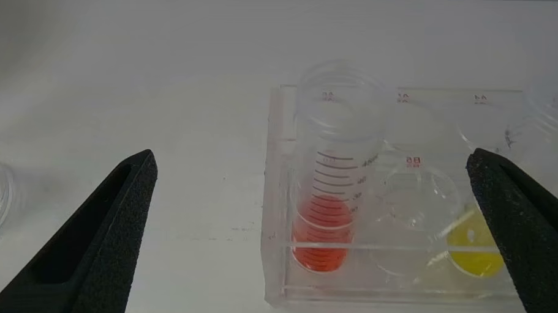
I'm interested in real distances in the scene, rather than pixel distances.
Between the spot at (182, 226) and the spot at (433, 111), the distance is 18.7 centimeters.
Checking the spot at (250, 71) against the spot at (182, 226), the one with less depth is the spot at (182, 226).
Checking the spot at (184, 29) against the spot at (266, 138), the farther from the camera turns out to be the spot at (184, 29).
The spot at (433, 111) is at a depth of 27.8 centimeters.
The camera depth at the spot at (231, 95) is 28.8 centimeters.
